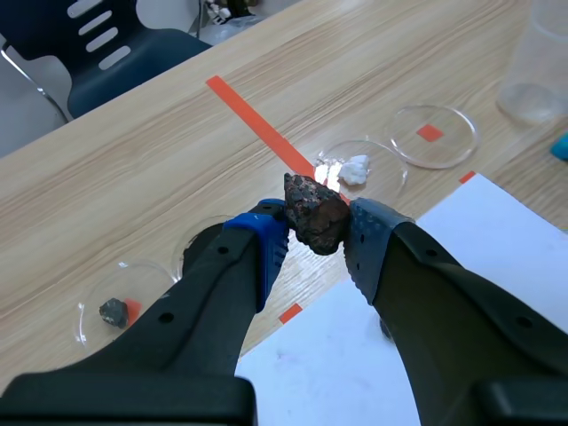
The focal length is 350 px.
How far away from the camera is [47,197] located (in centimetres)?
39.6

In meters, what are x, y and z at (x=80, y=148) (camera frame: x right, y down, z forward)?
(-0.259, -0.089, 0.433)

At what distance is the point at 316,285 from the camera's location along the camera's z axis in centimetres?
30.4

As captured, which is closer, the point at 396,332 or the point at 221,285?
the point at 221,285

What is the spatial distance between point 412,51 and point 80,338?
1.634 ft

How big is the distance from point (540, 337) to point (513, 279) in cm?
25.8

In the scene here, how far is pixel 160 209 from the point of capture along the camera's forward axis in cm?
36.9

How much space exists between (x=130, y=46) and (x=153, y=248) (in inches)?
39.28

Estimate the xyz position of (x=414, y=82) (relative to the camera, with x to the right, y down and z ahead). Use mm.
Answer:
(155, -166, 421)

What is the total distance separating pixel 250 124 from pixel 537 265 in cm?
32.2

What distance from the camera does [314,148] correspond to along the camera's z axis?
38.6 cm

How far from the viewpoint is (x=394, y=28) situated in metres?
0.483

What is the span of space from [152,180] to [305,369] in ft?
0.854

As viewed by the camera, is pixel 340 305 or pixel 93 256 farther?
pixel 93 256

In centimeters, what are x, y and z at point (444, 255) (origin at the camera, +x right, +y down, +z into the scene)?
(4.5, 1.0, 10.0)

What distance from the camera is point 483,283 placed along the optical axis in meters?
0.084

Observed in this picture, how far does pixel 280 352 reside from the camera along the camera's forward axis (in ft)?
0.911

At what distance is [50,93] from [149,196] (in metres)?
0.840

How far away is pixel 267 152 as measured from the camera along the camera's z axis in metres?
0.391

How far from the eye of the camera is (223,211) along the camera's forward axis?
0.357 metres

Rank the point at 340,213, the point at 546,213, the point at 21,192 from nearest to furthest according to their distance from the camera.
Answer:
the point at 340,213
the point at 546,213
the point at 21,192

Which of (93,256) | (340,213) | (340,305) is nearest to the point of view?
(340,213)

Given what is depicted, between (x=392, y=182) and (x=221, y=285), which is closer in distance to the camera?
(x=221, y=285)
